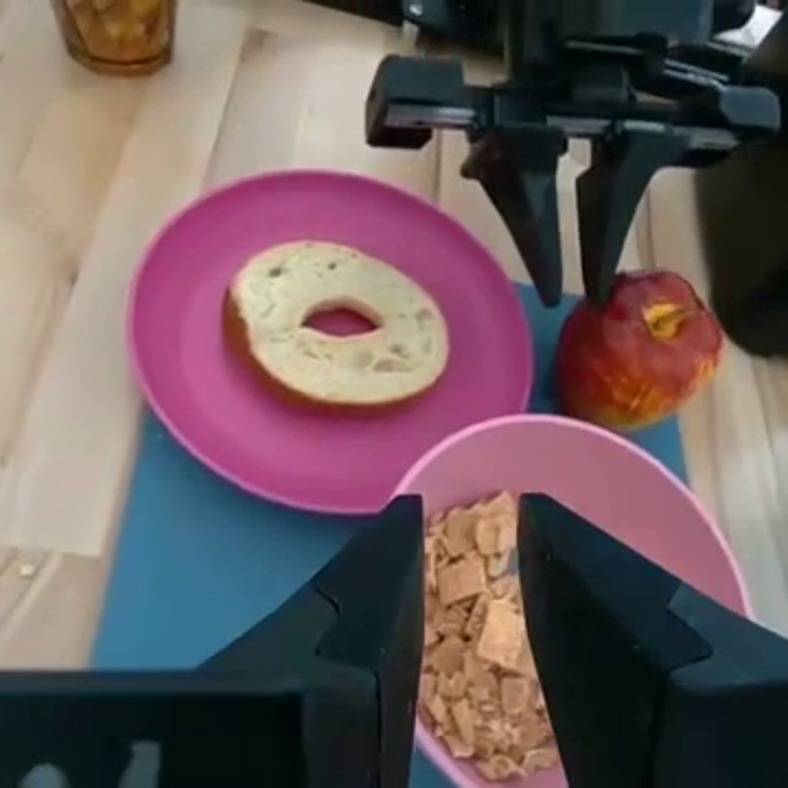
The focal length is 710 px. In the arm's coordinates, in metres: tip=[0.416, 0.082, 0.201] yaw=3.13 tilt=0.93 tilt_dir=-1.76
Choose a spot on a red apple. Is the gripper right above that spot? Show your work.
Red apple: pixel (638, 346)
Spot straight below the gripper: (311, 714)
Error right in the image ≈ 0.125 m
Error up in the image ≈ 0.144 m
Image right, in the arm's axes = (cos(yaw), sin(yaw)) = (cos(3.13), sin(3.13)) = (-1.000, 0.012)
Image up, in the arm's axes = (-sin(yaw), cos(yaw)) = (-0.012, -1.000)
Move = error right × image right + error up × image up = 0.125 × (-1.000, 0.012) + 0.144 × (-0.012, -1.000) = (-0.127, -0.142) m
New position = tip + move = (0.416, 0.082) + (-0.127, -0.142) = (0.289, -0.060) m
Length of the move = √((-0.127)² + (-0.142)²) = 0.191 m
Lined up (within 0.02 m)? 0.191 ≥ 0.02, so no
